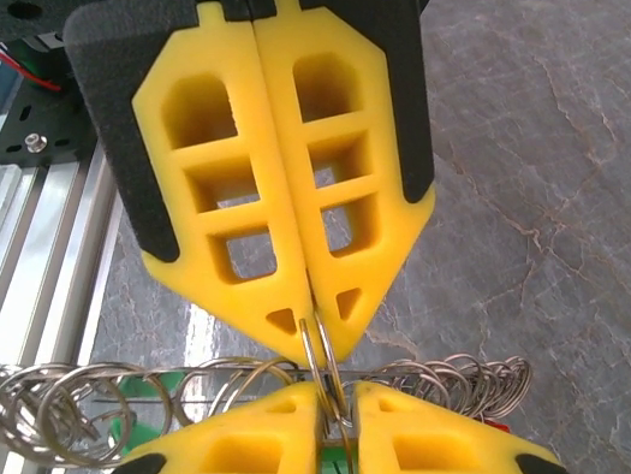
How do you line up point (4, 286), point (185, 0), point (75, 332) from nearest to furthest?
point (185, 0) → point (75, 332) → point (4, 286)

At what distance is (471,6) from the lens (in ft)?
1.177

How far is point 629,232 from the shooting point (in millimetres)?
242

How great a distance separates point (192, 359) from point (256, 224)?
18.2 cm

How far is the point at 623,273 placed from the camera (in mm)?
231

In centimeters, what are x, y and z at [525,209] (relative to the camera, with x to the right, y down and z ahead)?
(11.9, -1.5, 25.9)

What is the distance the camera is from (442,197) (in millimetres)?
271

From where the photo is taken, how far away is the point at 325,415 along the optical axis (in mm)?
88

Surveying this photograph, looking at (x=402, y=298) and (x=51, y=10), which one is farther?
(x=402, y=298)

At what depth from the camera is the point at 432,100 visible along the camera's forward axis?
31.2 cm

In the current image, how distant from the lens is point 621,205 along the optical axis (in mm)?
251

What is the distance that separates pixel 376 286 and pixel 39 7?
81mm

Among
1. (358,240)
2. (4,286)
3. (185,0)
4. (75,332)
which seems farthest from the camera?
(4,286)

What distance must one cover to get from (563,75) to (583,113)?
0.037m

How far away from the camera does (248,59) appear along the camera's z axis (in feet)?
0.234

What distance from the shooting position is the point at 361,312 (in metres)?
0.089

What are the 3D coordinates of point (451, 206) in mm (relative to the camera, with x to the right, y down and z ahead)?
(78, -18, 267)

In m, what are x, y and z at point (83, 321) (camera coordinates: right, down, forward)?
(-0.127, 0.047, 0.265)

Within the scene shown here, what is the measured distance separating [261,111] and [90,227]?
0.262 metres

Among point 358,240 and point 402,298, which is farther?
point 402,298

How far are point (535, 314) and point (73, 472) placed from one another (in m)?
0.231

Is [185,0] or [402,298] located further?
[402,298]

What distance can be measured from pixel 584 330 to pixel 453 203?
3.71 inches
